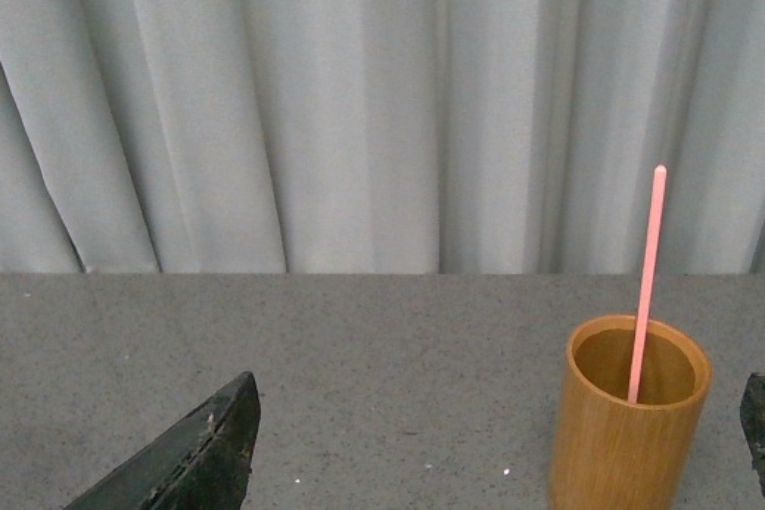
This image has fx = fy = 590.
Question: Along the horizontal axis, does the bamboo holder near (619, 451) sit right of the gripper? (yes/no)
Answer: yes

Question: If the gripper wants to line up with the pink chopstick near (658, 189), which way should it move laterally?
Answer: right

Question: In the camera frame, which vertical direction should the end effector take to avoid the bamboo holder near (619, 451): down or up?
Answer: up

